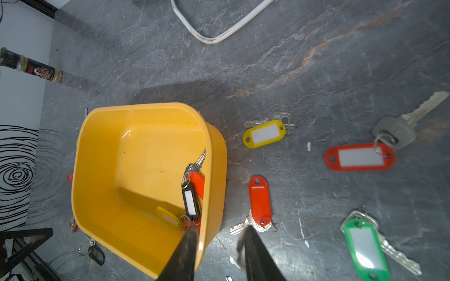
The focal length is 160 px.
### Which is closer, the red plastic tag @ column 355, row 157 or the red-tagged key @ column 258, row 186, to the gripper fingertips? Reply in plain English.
My pick is the red-tagged key.

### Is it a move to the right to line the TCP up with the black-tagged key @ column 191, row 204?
no

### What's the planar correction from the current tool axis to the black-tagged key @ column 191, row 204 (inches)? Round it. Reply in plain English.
Move the gripper 2 in to the left and 3 in down.

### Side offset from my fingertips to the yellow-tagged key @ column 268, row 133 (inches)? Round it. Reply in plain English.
Around 2 in to the right.

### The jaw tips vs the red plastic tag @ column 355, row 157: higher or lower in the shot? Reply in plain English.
The jaw tips are lower in the shot.

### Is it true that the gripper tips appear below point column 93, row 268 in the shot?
No.

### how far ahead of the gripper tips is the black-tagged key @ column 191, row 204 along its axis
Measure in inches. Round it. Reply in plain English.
Around 3 in to go.

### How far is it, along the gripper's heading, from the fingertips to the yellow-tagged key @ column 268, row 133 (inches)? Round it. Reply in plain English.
About 4 in along the axis.

